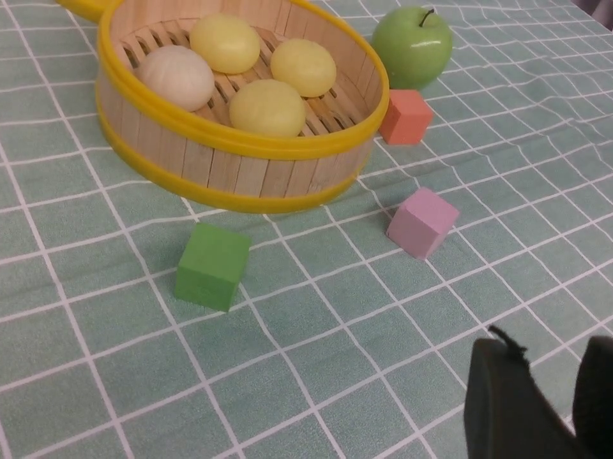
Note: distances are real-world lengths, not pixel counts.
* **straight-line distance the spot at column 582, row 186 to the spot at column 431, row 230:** 24.6 centimeters
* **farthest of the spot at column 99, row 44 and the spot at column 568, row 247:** The spot at column 568, row 247
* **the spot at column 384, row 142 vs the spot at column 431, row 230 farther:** The spot at column 384, row 142
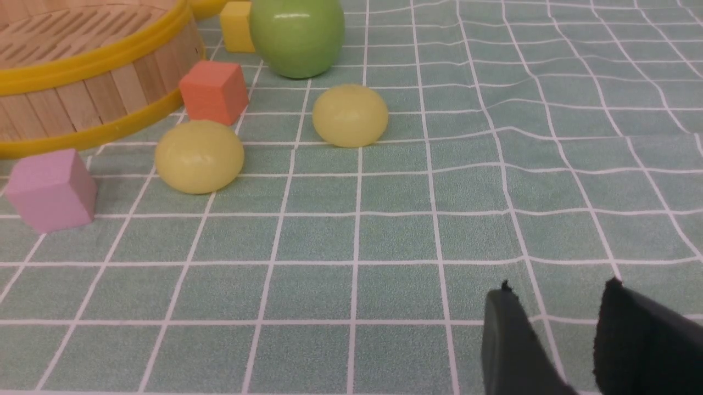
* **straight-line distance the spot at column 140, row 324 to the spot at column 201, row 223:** 7.2 centimeters
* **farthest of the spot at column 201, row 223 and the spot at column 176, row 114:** The spot at column 176, row 114
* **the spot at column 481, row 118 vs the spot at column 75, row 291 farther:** The spot at column 481, row 118
